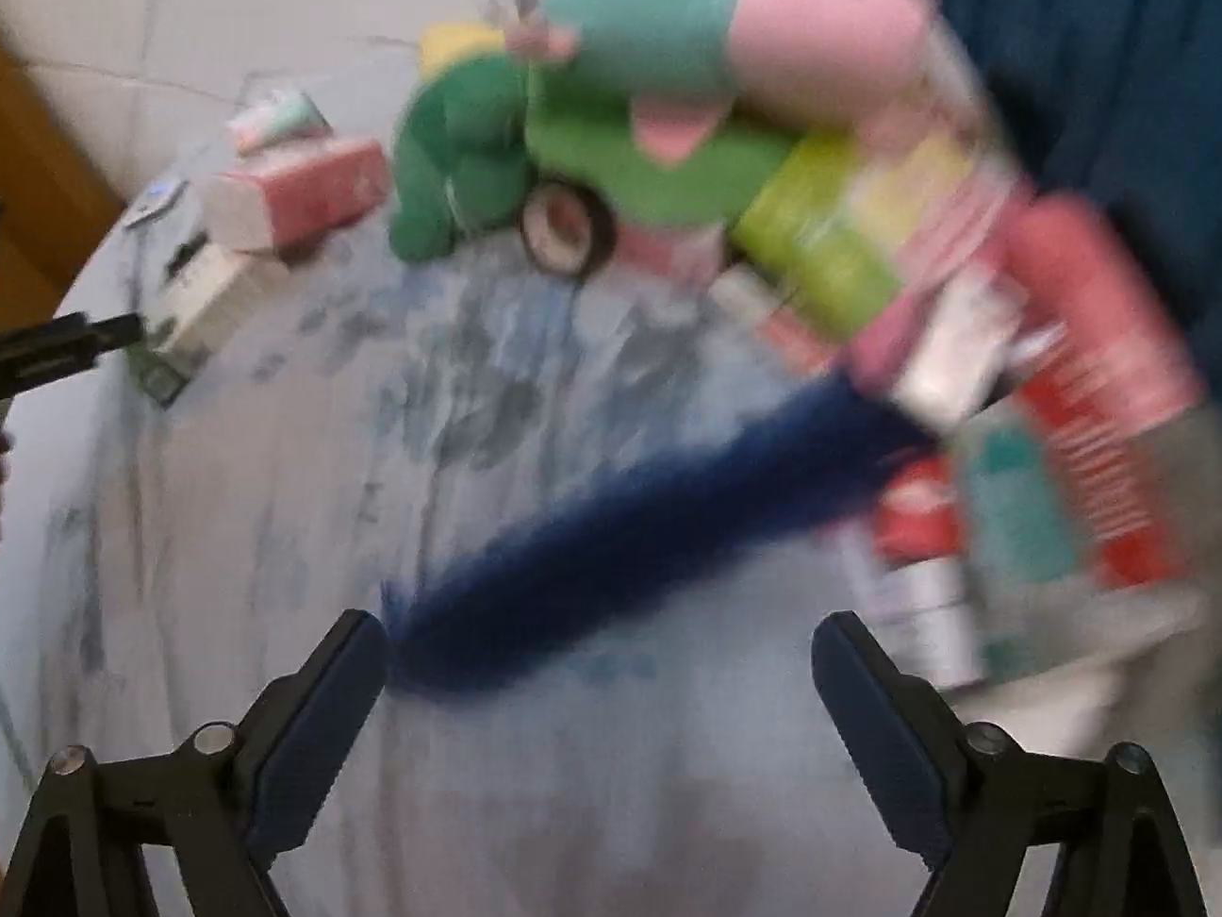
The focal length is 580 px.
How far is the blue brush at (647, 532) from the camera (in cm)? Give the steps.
True size ~ 5.3 cm
Edges: (618, 475), (674, 586)
Size in the image = sqrt((674 - 618)**2 + (586 - 475)**2) = 124 px
Distance from the camera = focal length * true size / size in the image = 580 * 5.3 / 124 = 24.8 cm
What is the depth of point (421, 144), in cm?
27.1
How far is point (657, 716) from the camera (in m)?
0.211
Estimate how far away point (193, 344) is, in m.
0.325
